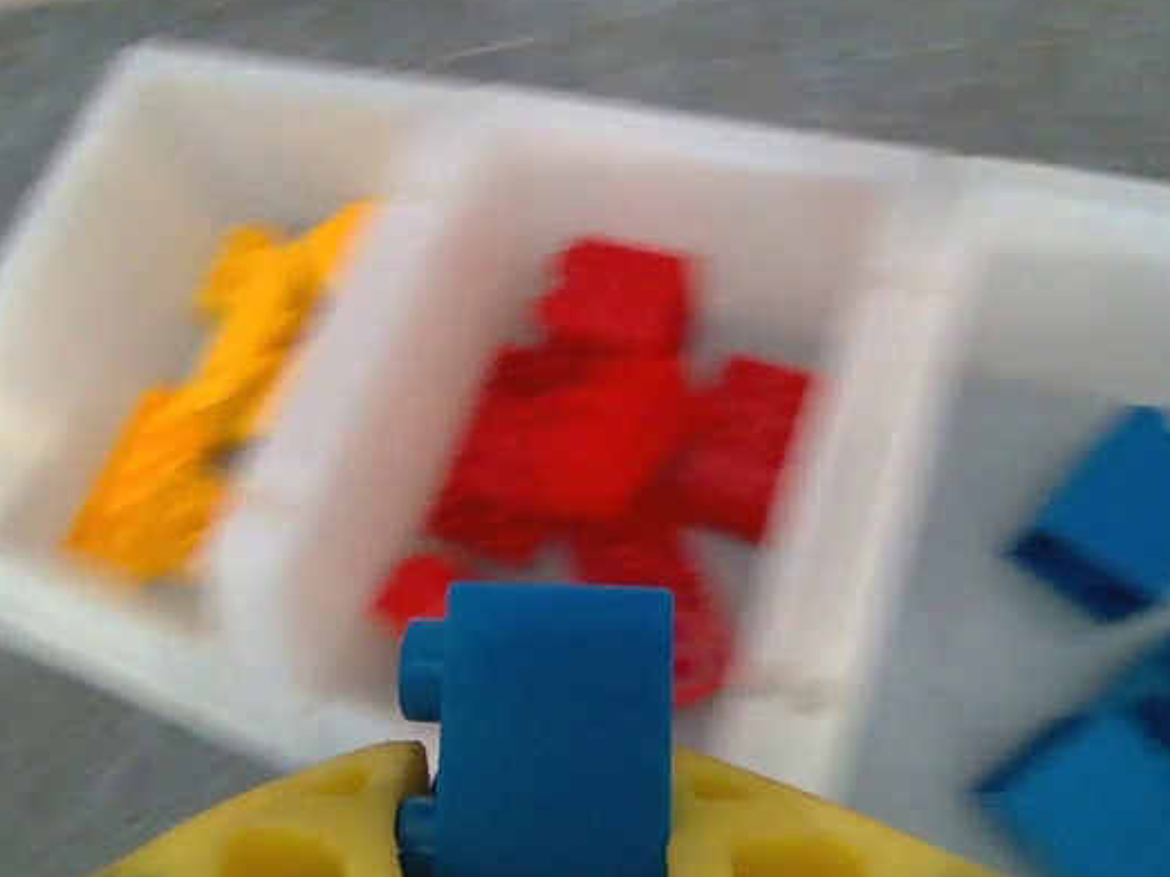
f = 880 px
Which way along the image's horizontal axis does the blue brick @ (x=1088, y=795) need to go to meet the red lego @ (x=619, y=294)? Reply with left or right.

left

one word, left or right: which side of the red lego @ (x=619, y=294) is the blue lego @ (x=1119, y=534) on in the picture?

right

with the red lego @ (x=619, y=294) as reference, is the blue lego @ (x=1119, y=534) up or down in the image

down

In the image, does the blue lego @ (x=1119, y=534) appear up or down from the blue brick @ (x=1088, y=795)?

up

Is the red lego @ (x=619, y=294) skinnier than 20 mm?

no

